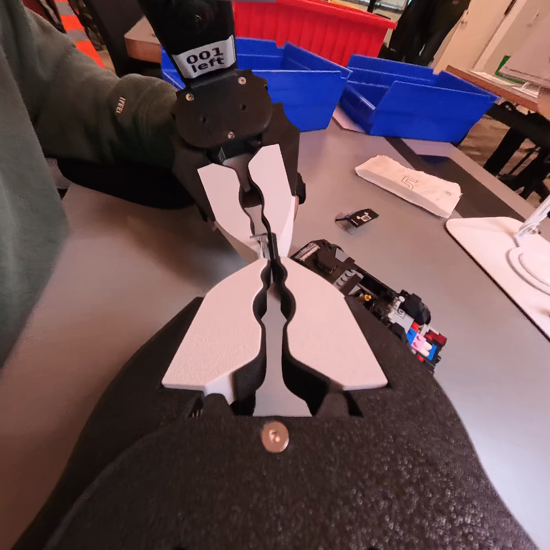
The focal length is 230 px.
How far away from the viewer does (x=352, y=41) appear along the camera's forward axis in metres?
0.606

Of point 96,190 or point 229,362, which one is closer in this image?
point 229,362

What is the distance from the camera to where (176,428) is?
51 mm

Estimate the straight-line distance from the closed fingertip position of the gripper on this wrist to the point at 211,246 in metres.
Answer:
0.133

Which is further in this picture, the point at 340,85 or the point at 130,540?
the point at 340,85

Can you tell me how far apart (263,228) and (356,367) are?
239 millimetres

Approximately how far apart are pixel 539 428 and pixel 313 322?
253 millimetres

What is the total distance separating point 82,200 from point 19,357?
7.16 inches

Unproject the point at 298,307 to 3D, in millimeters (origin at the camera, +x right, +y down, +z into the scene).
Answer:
(9, 13, 91)

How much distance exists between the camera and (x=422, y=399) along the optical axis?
0.197 ft

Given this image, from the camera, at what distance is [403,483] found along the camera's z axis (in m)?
0.043

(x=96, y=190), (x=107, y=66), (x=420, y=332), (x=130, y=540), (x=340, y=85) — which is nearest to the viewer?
(x=130, y=540)

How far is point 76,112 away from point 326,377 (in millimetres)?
362

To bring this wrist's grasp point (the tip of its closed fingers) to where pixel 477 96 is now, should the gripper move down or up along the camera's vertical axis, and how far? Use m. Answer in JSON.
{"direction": "up", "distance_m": 0.375}

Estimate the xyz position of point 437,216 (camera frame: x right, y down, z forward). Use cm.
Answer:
(25.7, -9.3, 36.6)

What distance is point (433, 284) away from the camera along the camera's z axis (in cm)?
27.2

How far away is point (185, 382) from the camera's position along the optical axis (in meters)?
0.064

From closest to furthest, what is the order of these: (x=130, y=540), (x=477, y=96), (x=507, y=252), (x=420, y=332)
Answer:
(x=130, y=540) → (x=420, y=332) → (x=507, y=252) → (x=477, y=96)

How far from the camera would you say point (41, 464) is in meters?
0.133

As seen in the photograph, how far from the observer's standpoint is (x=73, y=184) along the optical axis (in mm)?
281

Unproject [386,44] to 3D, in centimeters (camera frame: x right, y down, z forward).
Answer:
(151.2, -313.9, 314.3)

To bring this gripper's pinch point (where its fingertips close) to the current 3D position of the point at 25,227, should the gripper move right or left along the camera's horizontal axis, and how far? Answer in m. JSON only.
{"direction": "left", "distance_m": 0.196}

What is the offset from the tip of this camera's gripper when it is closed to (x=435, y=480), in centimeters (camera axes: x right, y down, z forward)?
(3.1, 4.7, -10.1)

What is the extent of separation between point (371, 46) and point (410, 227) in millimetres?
617

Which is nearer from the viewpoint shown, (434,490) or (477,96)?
(434,490)

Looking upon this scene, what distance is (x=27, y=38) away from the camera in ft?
0.707

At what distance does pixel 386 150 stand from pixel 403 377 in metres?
0.561
